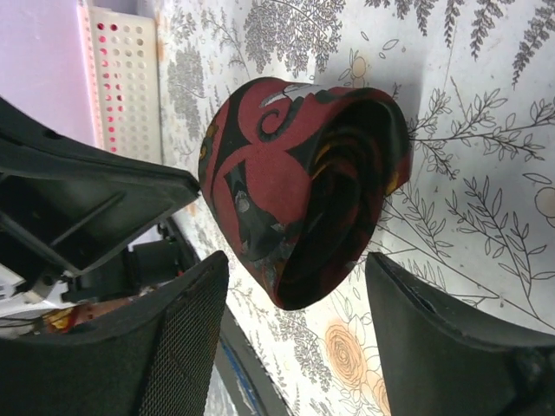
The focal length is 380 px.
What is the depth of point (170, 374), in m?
0.083
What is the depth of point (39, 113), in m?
0.643
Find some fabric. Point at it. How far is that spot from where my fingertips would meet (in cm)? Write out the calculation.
Where the fingertips would meet: pixel (298, 258), depth ≈ 14.9 cm
Fabric: pixel (305, 155), depth ≈ 13.8 cm
Ahead = object depth - fingertip depth = 13.8 - 14.9 = -1.1 cm
Right of the fingertips ≈ 0.3 cm
Down from the fingertips ≈ -3.9 cm
Straight-line distance = √(ahead² + right² + down²) = √((-1.1)² + 0.3² + (-3.9)²) = 4.1 cm
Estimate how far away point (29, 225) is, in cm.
18.8
